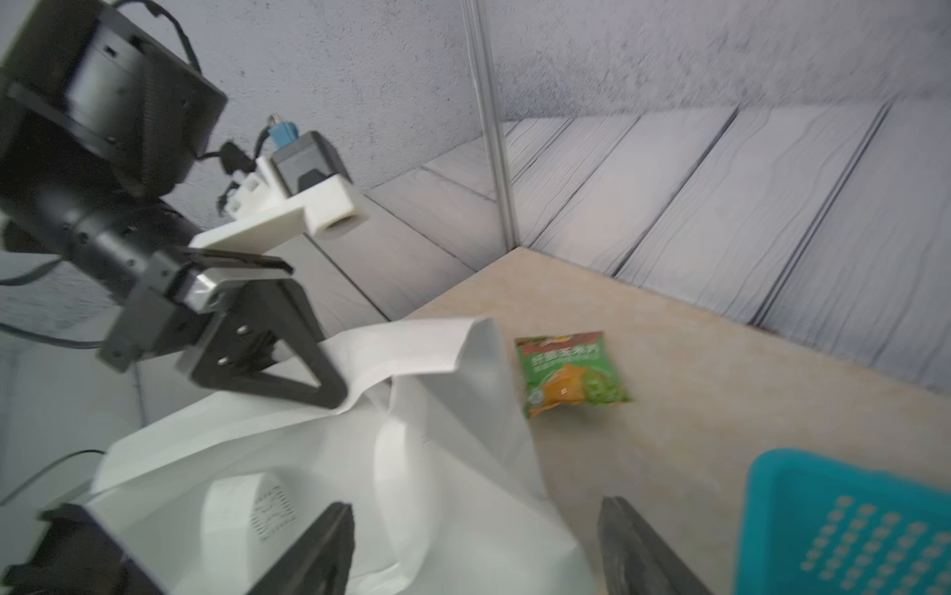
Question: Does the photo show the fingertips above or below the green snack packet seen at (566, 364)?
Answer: In the photo, the fingertips are below the green snack packet seen at (566, 364).

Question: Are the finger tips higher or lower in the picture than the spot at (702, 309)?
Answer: In the picture, the finger tips appear lower than the spot at (702, 309).

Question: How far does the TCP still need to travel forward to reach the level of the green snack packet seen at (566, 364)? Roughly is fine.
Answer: Moving straight along its axis, the tool tip reaches the level of the green snack packet seen at (566, 364) after 29 cm.

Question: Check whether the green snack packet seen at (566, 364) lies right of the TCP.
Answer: yes

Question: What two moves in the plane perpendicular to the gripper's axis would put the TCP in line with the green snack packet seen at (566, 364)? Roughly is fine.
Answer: To line the gripper up with the green snack packet seen at (566, 364) in its own frame, it should move 12 cm to the right and 15 cm down.

